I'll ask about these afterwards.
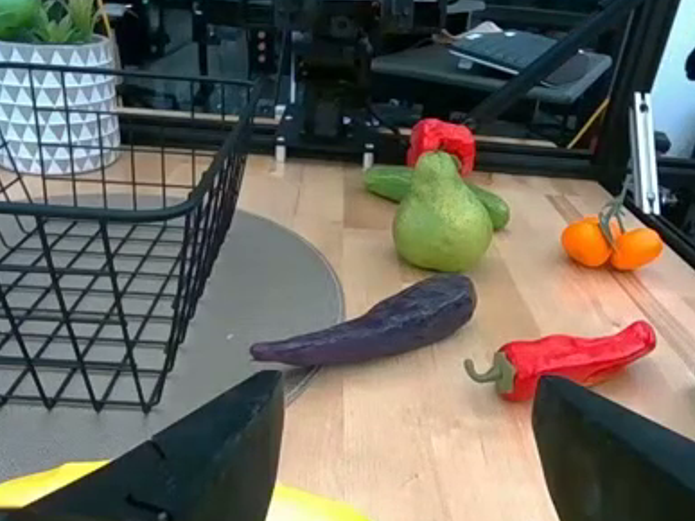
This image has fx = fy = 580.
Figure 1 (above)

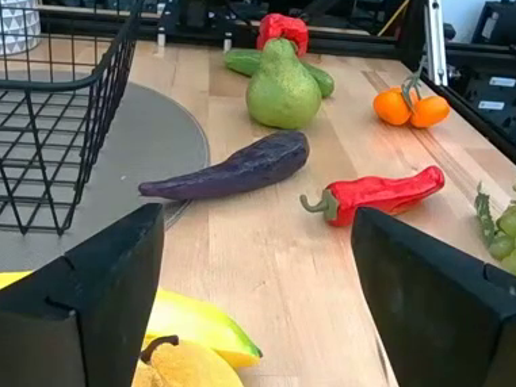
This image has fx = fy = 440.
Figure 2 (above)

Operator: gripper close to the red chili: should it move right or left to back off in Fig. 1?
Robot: left
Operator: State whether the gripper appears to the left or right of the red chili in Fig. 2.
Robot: left
